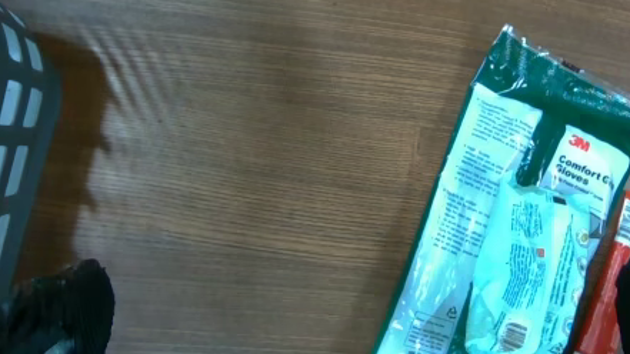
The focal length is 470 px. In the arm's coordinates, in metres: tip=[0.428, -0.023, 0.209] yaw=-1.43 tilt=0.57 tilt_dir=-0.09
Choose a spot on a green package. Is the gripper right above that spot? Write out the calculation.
Green package: pixel (550, 126)
Going straight down, the gripper lands at: (326, 203)
Error right in the image ≈ 0.155 m
Error up in the image ≈ 0.055 m
Image right, in the arm's axes = (cos(yaw), sin(yaw)) = (cos(-1.43), sin(-1.43)) = (0.140, -0.990)
Image up, in the arm's axes = (-sin(yaw), cos(yaw)) = (0.990, 0.140)
Move = error right × image right + error up × image up = 0.155 × (0.140, -0.990) + 0.055 × (0.990, 0.140) = (0.076, -0.146) m
Target = tip + move = (0.428, -0.023) + (0.076, -0.146) = (0.504, -0.169) m
Distance to move = √(0.076² + (-0.146)²) = 0.165 m
Lined up (within 0.02 m)? 0.165 ≥ 0.02, so no
